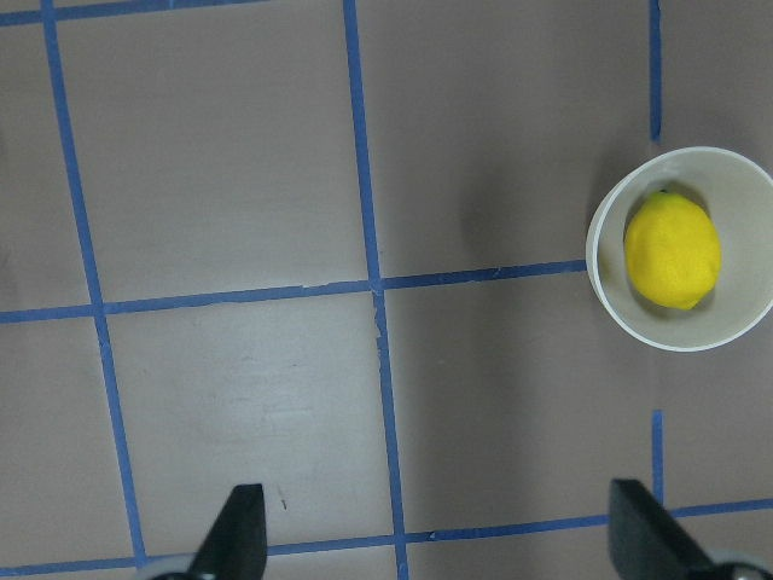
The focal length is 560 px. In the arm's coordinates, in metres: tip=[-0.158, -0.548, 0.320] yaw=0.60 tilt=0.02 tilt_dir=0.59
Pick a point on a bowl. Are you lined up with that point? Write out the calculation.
Bowl: at (720, 180)
Where the gripper would land: (399, 316)
Error right in the picture ~ 0.247 m
Error up in the picture ~ 0.107 m
Picture right, in the arm's axes = (cos(yaw), sin(yaw)) = (cos(0.60), sin(0.60)) = (0.825, 0.565)
Picture up, in the arm's axes = (-sin(yaw), cos(yaw)) = (-0.565, 0.825)
Move = error right * picture right + error up * picture up = 0.247 * (0.825, 0.565) + 0.107 * (-0.565, 0.825) = (0.143, 0.228) m
Goal = tip + move = (-0.158, -0.548) + (0.143, 0.228) = (-0.015, -0.320) m
Distance to move = sqrt(0.143**2 + 0.228**2) = 0.269 m
Lined up (within 0.02 m)? 0.269 >= 0.02, so no
